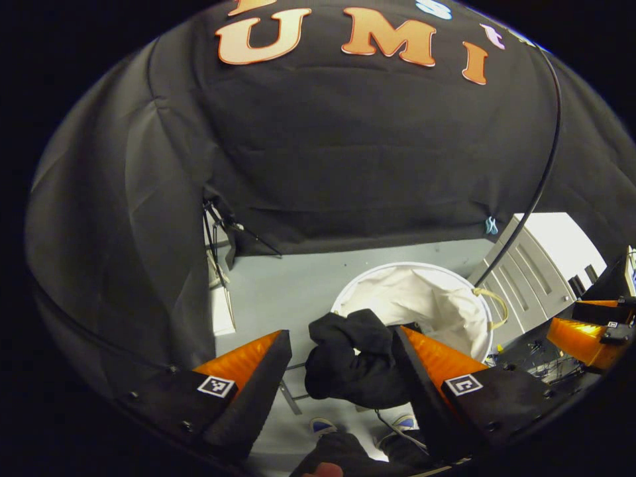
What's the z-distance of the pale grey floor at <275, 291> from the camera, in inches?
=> The camera is 39.7 in from the pale grey floor at <275, 291>.
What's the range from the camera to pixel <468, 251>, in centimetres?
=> 107.5 cm.
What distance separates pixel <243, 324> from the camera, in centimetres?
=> It's roughly 87.0 cm from the lens.
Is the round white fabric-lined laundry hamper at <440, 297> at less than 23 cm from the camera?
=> No.
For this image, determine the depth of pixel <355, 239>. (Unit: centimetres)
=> It's 113.6 cm away.
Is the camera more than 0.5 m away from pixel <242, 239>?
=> Yes.
